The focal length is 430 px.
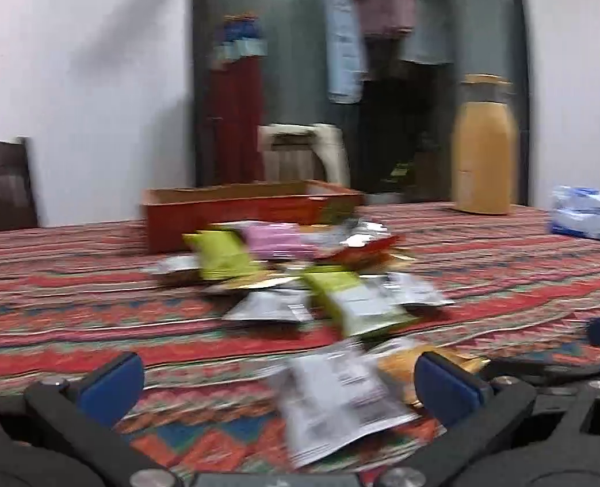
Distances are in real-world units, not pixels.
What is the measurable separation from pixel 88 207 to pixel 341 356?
2.01 metres

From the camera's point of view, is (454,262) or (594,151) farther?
(594,151)

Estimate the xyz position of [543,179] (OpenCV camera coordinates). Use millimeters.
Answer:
(1722, -456, 2673)

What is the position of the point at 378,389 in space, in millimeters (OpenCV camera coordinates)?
(41, 74, 208)

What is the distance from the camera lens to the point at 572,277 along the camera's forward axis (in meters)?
0.43

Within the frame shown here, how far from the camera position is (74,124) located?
5.992ft

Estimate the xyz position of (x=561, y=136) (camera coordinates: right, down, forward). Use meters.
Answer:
(1.847, -0.756, 2.559)

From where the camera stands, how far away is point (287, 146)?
187.3cm

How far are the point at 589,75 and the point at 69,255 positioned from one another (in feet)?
10.57

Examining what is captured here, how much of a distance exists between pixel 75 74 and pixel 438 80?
3.28 metres

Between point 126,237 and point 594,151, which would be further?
point 594,151

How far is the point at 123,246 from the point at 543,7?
10.505 ft

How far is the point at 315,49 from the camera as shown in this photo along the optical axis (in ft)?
7.25

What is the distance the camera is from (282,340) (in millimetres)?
315

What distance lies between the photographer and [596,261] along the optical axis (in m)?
0.49

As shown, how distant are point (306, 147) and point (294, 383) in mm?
1748

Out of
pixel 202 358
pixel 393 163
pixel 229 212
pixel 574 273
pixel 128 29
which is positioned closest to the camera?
pixel 202 358

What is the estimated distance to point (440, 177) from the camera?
3.96 meters

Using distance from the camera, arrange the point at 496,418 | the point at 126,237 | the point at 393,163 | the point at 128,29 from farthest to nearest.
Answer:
the point at 393,163, the point at 128,29, the point at 126,237, the point at 496,418

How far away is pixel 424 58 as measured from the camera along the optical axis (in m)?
3.02

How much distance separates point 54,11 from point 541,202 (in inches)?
121.84

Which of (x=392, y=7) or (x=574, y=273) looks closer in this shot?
(x=574, y=273)

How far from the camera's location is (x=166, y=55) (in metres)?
1.91
